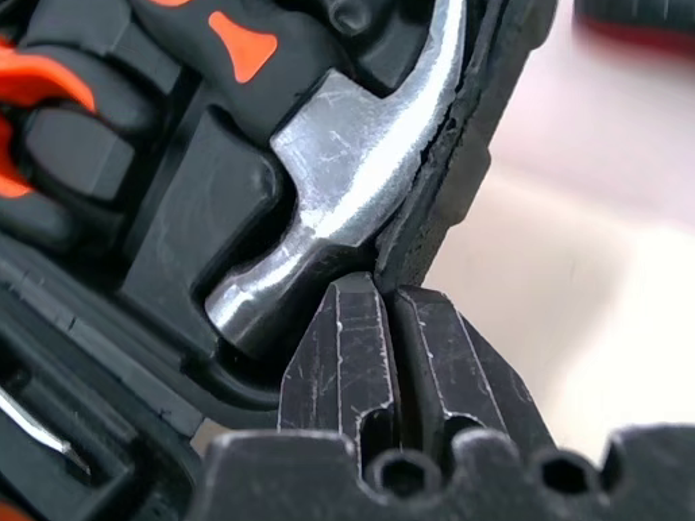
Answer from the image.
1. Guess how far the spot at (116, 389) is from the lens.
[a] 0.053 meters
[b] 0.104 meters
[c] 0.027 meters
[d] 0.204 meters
b
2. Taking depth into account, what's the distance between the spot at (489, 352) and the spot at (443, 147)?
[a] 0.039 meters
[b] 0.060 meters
b
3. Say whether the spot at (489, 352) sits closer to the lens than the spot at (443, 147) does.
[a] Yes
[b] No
a
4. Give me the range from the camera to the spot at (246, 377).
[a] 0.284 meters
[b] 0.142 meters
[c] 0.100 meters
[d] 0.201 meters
c
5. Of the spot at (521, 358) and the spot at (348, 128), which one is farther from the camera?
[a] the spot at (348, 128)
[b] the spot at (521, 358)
b
